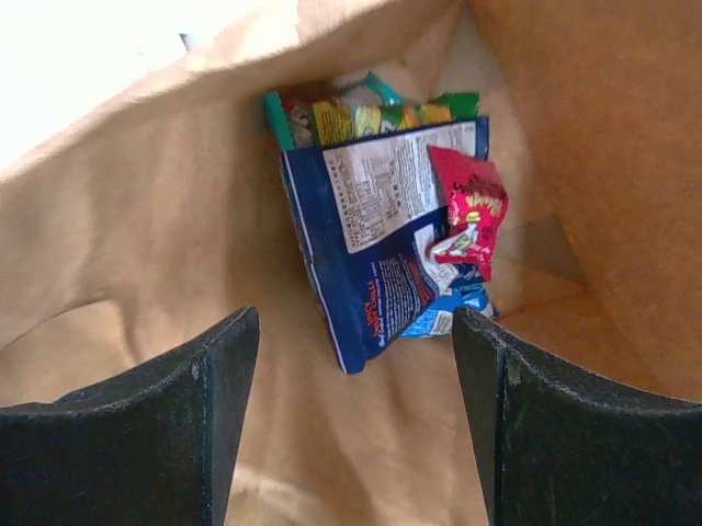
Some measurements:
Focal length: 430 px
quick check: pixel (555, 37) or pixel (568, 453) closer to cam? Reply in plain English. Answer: The nearer one is pixel (568, 453).
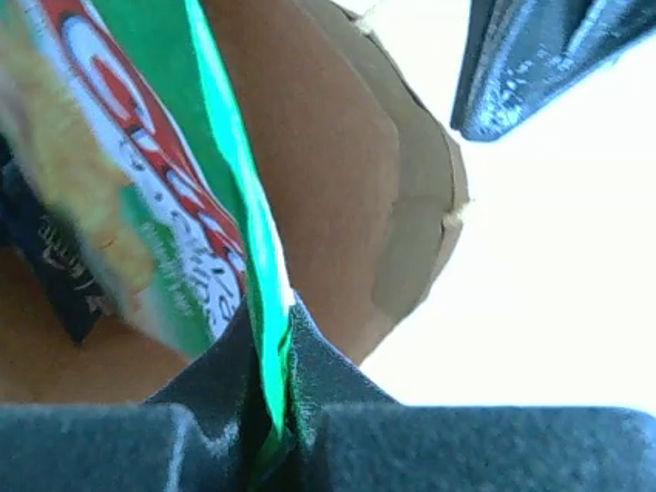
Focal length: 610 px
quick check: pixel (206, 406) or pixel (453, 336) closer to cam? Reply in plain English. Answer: The nearer one is pixel (206, 406).
